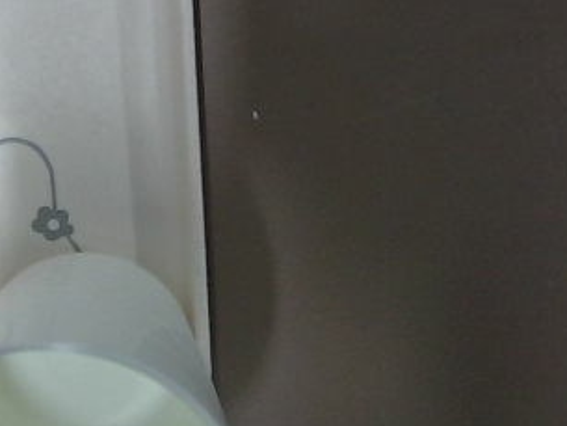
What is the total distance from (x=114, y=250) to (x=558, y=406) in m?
0.138

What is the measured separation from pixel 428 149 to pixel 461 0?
40 millimetres

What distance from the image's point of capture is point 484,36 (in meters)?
0.229

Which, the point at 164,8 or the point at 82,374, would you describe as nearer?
the point at 164,8

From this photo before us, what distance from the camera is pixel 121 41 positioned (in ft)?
0.702

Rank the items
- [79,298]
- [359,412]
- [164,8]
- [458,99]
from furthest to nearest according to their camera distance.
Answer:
[359,412]
[458,99]
[164,8]
[79,298]

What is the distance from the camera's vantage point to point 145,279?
22.0 centimetres

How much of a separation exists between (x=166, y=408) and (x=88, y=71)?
0.093 metres

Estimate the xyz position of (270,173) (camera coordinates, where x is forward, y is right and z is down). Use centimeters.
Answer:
(23.2, -0.4, -1.1)

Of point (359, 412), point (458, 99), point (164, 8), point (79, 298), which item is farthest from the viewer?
point (359, 412)

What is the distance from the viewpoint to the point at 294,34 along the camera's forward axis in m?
0.222

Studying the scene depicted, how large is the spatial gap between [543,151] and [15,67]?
0.142m

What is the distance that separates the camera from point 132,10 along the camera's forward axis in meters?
0.212

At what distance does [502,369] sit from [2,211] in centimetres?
14.8

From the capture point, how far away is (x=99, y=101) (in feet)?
0.714

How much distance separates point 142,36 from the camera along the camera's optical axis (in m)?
0.214

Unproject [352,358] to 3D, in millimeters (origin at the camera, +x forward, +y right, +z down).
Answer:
(250, 19, 41)

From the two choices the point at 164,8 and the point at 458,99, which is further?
the point at 458,99

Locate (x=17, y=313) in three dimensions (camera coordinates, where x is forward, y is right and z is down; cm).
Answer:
(17.5, -5.5, 2.1)

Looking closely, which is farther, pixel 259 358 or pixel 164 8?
pixel 259 358

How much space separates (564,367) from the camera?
0.260 meters

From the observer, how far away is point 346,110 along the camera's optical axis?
0.230 m
